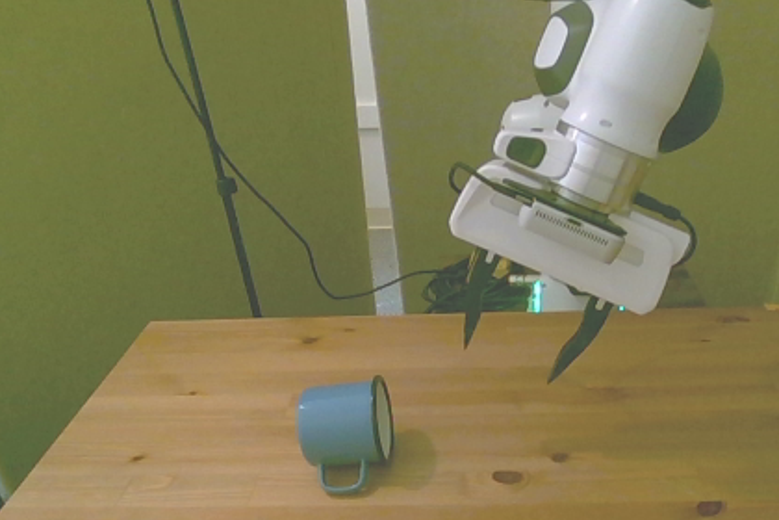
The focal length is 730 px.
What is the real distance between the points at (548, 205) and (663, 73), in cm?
13.7
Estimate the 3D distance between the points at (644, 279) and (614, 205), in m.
0.074
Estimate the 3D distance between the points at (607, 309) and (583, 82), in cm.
19.3
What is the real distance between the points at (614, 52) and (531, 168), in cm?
10.7
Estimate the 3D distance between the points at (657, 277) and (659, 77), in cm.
16.4
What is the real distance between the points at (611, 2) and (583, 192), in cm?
14.6
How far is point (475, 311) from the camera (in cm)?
68.0
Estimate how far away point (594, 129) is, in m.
0.579
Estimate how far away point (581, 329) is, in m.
0.671
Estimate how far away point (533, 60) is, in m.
0.670
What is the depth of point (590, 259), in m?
0.639
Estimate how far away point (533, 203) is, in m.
0.632
